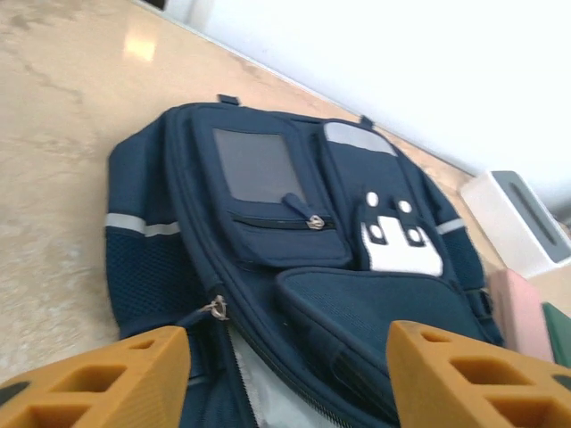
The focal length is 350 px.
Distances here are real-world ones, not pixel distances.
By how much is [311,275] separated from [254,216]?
6.4 cm

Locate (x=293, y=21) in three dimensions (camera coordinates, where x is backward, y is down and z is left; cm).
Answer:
(-52.8, -29.0, -1.7)

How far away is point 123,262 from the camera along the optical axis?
0.751 ft

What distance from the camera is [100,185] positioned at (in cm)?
29.2

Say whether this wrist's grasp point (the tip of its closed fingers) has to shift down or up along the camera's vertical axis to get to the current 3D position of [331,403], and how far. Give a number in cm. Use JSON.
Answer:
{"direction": "down", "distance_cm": 7.1}

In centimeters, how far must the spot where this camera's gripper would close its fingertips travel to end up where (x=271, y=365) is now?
11.7

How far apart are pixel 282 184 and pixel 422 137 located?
486 mm

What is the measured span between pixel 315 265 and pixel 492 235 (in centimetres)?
43.2

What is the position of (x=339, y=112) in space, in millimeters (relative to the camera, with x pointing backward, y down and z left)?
(-550, -157, -91)

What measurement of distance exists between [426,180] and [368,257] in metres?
0.193

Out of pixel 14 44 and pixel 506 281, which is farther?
pixel 506 281

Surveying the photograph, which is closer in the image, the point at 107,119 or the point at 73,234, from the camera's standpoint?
the point at 73,234

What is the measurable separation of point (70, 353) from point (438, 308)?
0.290m

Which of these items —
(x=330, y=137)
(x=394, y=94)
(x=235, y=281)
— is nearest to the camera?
(x=235, y=281)

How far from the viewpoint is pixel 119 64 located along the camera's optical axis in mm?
374

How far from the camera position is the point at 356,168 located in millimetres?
369

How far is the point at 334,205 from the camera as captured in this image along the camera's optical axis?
1.084 ft

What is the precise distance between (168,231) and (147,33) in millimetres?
298

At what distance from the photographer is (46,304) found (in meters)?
0.230

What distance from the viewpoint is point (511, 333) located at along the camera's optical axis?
426mm

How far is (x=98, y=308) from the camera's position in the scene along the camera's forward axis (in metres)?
0.244

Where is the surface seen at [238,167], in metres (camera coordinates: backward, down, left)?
(-0.293, -0.037, 0.036)

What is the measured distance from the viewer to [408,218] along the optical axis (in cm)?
37.1

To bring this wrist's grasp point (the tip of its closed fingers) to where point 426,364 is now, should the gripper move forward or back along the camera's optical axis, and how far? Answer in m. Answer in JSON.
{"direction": "back", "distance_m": 0.025}

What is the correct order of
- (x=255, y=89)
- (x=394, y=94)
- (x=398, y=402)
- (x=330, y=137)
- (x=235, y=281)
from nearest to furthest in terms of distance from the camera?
(x=398, y=402)
(x=235, y=281)
(x=330, y=137)
(x=255, y=89)
(x=394, y=94)

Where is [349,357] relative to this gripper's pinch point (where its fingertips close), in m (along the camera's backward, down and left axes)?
(-0.100, 0.047, -0.037)

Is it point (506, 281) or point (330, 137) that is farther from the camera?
point (506, 281)
